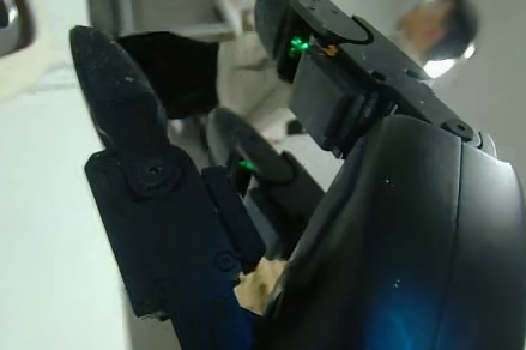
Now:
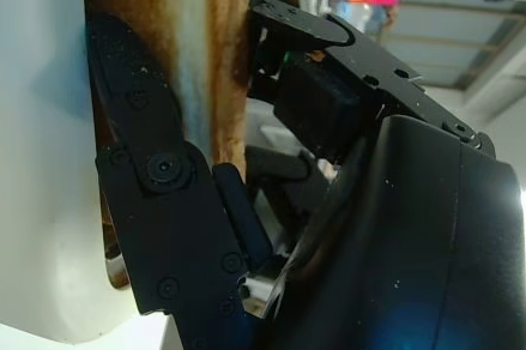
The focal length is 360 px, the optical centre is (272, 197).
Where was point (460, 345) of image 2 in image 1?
on the gripper
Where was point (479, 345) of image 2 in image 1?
on the gripper
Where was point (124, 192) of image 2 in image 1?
on the gripper
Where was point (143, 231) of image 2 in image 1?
on the gripper
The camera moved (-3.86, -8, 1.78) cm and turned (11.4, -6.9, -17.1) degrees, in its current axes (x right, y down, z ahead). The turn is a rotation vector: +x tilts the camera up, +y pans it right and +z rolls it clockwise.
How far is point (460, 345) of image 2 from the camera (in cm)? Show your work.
In image 1: it moves with the camera, so can't triangulate
Depth by eye ≈ 5.3 cm
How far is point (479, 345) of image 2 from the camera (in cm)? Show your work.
In image 1: it moves with the camera, so can't triangulate
Depth by eye ≈ 5.4 cm
